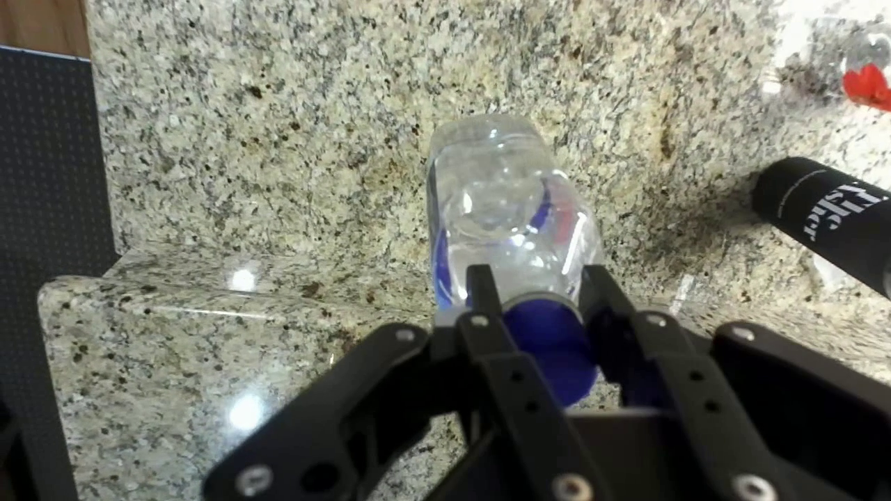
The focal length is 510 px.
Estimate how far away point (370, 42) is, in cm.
42.9
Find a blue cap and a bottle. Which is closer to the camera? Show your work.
Blue cap: pixel (543, 322), depth ≈ 14.9 cm
Bottle: pixel (511, 218), depth ≈ 18.9 cm
Compare the depths: 14.9 < 18.9
Closer to the camera: blue cap
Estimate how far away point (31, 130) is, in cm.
126.4
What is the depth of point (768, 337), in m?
0.12
